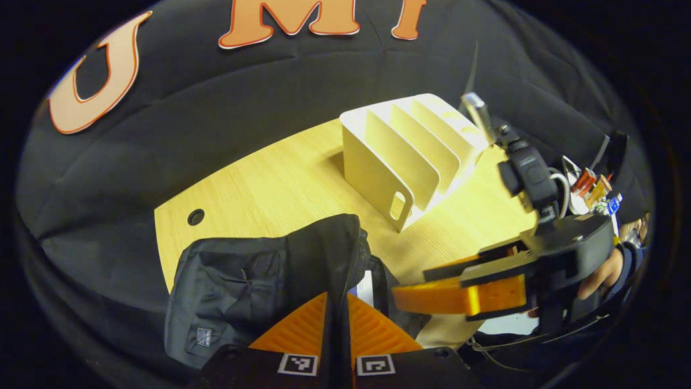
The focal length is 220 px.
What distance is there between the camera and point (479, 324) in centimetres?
28.6

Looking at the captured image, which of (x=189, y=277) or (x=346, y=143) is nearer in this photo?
(x=189, y=277)

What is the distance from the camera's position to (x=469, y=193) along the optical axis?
53.0 centimetres

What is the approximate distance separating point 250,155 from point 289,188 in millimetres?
225

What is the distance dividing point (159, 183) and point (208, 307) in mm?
446

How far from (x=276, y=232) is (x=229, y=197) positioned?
198 mm

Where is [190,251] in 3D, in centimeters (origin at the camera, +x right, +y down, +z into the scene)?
(-31.1, 12.1, 32.9)

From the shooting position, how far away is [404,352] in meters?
0.068

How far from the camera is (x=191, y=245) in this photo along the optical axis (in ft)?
1.101

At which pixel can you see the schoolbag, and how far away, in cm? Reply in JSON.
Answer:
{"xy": [253, 284], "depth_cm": 30.1}

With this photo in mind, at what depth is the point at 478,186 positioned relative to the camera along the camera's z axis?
54.9 centimetres

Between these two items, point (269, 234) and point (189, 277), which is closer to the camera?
point (189, 277)

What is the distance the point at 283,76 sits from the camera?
47.8 centimetres

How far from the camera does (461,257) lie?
40.1 cm

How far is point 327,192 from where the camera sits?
20.69 inches

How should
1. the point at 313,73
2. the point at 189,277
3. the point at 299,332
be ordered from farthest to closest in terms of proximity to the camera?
the point at 313,73, the point at 189,277, the point at 299,332

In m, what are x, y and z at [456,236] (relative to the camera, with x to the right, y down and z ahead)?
(0.260, 0.103, 0.437)

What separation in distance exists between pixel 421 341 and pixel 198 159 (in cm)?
73.9
